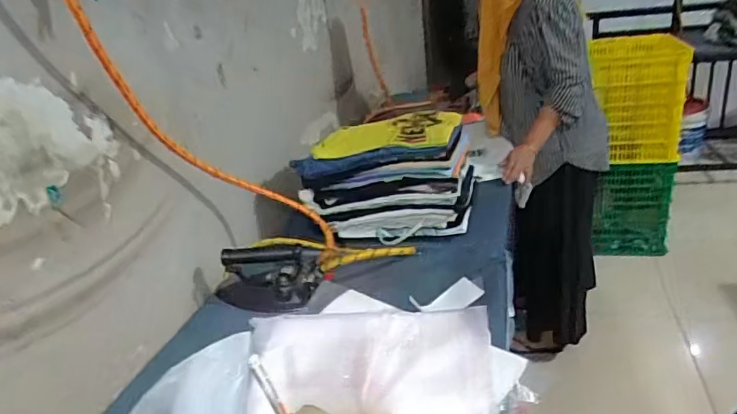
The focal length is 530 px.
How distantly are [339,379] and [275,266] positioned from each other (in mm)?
353

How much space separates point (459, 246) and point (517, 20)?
2.216 ft

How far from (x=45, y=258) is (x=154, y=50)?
0.464 m

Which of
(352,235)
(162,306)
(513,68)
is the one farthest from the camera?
(513,68)

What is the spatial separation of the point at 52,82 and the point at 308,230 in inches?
24.86

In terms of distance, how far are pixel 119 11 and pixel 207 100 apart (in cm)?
33.3

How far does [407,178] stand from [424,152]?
70 mm

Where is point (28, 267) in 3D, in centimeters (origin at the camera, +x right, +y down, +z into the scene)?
(-44.7, 7.9, 69.8)

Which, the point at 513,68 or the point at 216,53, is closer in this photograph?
the point at 216,53

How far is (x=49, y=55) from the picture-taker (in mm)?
731

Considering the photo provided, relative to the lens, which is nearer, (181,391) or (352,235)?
(181,391)

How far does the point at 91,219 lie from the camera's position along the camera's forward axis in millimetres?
809

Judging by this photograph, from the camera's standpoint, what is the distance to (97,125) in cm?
81.3

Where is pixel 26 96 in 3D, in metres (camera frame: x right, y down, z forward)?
(-0.450, -0.146, 0.700)

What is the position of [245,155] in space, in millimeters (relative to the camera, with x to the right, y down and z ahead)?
(-352, -147, 1524)

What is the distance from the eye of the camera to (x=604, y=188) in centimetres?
231.5

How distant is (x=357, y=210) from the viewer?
1.260 meters

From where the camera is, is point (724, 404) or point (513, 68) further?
point (724, 404)

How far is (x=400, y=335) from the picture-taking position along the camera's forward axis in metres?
0.845

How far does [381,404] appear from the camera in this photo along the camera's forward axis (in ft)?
2.398

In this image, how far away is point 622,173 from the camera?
7.522 feet

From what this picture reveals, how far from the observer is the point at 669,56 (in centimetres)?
216.6

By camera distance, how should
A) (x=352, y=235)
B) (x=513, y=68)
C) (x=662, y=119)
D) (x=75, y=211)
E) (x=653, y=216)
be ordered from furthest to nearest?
(x=653, y=216) > (x=662, y=119) > (x=513, y=68) > (x=352, y=235) > (x=75, y=211)
